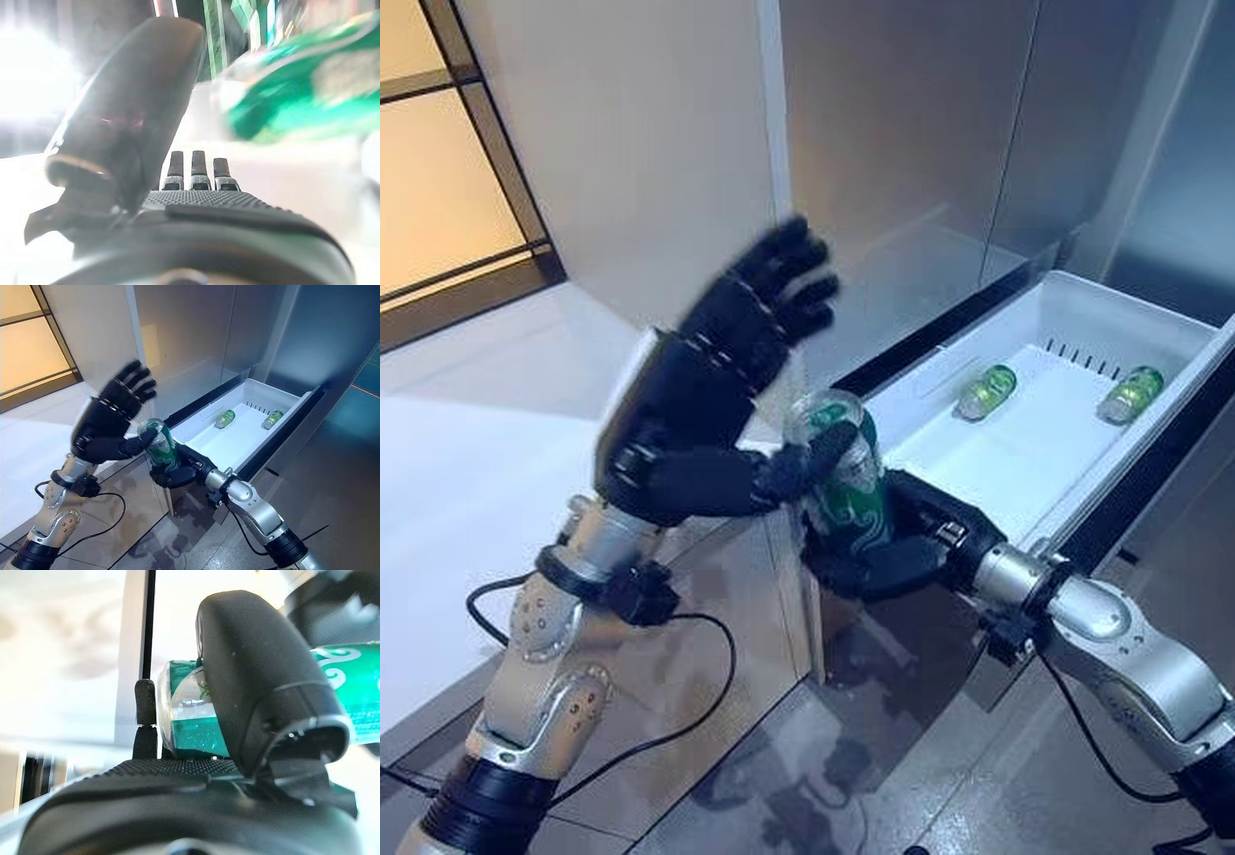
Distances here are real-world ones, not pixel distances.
### Can you measure point (157,667) to point (130,721)?
0.100 m.

### How far does point (130,721) lie from the point of view of this shot?
0.303 m.

### please estimate depth for point (157,667)
0.289 m.

